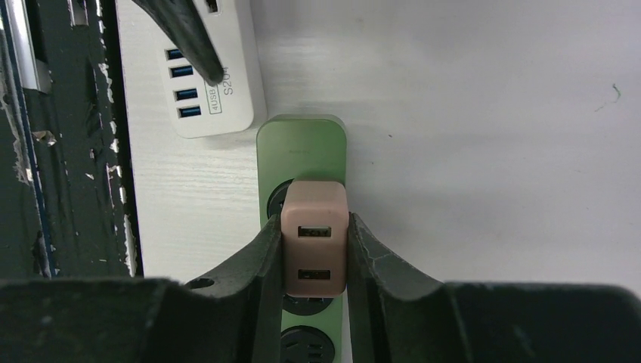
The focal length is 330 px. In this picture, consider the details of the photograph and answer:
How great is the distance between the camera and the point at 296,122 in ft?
0.523

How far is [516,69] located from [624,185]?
0.340ft

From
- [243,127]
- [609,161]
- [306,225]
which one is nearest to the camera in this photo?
[306,225]

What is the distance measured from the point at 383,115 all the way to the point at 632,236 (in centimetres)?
18.2

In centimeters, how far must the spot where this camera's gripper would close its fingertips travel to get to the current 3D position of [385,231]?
8.6

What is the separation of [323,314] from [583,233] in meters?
0.180

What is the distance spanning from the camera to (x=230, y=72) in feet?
0.571

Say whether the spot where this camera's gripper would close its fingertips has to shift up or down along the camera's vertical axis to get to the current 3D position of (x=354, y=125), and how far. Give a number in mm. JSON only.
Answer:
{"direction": "up", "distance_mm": 53}

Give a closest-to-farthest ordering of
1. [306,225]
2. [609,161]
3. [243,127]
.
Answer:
[306,225] → [243,127] → [609,161]

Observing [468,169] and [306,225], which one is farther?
[468,169]

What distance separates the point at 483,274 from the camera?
223 mm

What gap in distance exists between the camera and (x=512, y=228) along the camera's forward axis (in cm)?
21.6

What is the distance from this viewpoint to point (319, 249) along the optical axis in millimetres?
124

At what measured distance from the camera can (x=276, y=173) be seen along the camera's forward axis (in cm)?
16.6

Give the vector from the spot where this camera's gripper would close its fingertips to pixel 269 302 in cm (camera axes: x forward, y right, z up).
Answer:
(-6.5, -1.1, -1.4)

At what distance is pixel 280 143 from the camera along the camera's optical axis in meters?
0.162

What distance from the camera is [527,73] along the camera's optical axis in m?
0.196

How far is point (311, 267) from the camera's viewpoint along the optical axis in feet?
0.411

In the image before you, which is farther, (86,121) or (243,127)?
(86,121)

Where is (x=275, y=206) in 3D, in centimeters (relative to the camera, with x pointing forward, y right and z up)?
(16.7, -2.2, -1.2)

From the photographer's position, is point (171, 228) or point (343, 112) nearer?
point (343, 112)

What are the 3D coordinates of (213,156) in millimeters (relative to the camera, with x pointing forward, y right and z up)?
(216, -70, 17)

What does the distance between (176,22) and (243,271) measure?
6.6 cm

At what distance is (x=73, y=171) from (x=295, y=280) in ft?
0.626

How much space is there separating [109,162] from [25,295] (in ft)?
0.715

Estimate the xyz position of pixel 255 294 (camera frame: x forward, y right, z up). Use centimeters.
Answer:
(6.9, -1.3, -2.4)

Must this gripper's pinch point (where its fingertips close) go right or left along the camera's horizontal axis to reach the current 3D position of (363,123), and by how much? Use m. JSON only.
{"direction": "right", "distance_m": 0.030}
